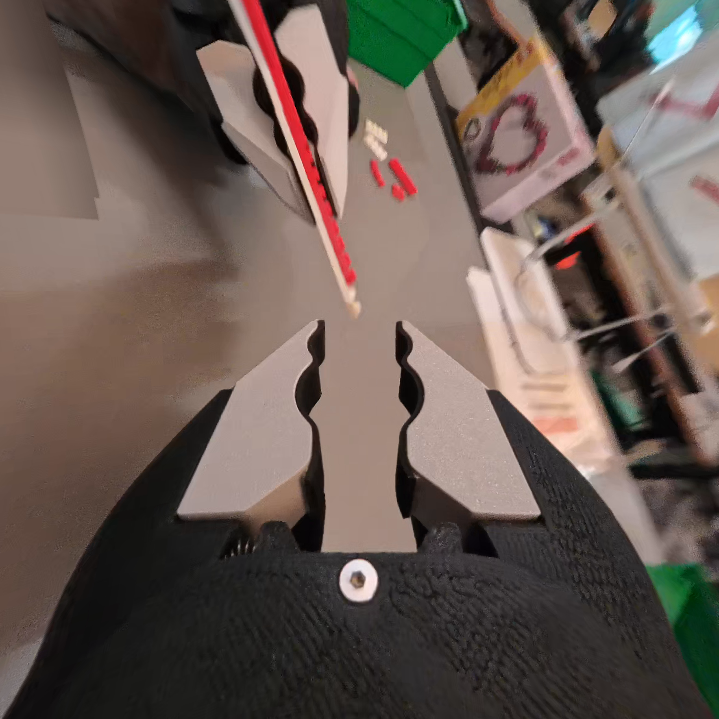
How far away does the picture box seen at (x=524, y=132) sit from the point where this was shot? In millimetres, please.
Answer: The depth is 440 millimetres.
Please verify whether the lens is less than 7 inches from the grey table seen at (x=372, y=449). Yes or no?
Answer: No
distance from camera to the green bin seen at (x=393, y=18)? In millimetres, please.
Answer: Somewhere near 383 millimetres.
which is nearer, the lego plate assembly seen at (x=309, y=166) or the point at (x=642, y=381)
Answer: The lego plate assembly seen at (x=309, y=166) is nearer the lens.
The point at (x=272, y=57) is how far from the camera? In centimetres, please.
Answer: It's roughly 13 centimetres from the lens.
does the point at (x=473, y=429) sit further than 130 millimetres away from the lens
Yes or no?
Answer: No
